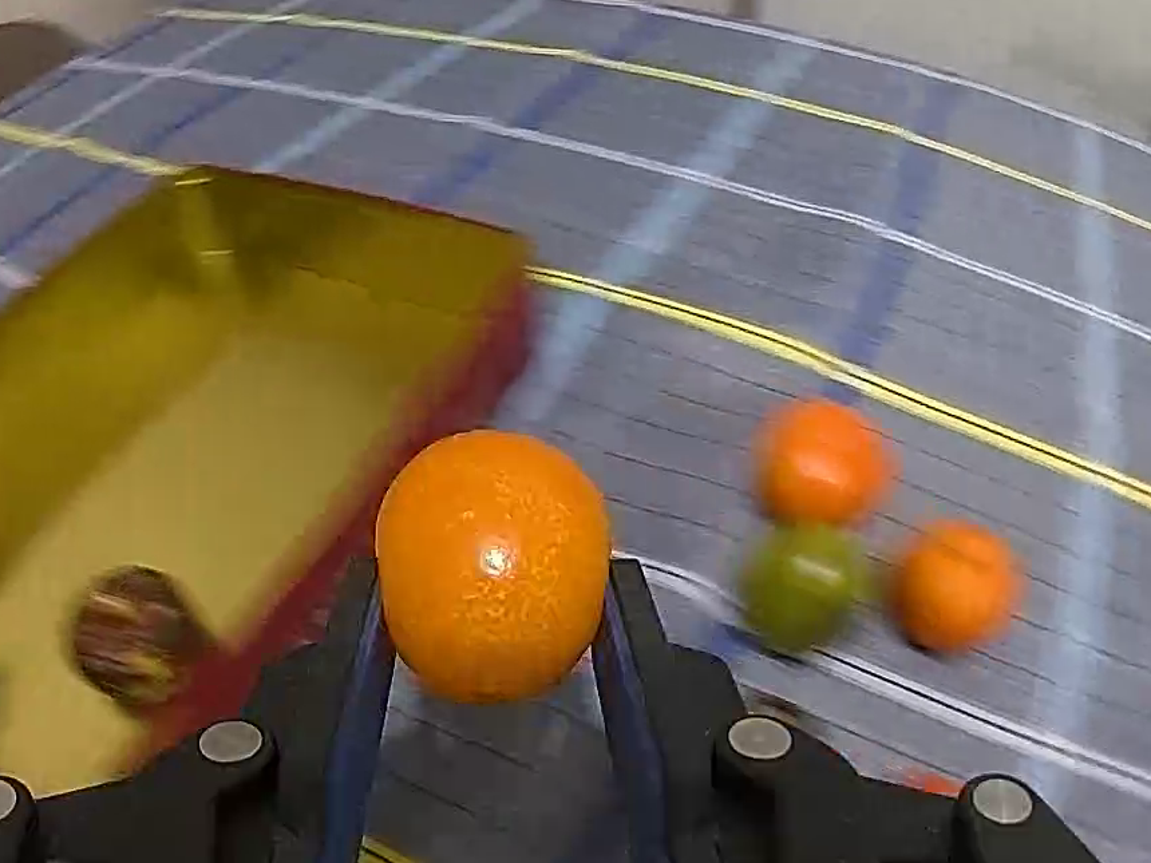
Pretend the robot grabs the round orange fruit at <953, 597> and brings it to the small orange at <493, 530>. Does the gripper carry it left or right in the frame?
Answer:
left
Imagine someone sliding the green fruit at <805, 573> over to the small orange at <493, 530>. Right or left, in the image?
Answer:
left
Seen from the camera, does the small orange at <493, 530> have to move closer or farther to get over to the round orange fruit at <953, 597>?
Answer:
farther
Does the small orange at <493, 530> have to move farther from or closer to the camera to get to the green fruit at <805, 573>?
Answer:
farther
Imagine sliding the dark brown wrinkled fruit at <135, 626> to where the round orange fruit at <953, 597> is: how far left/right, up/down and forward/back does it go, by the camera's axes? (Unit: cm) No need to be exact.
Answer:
right: 22, then up: 1, then back: 2
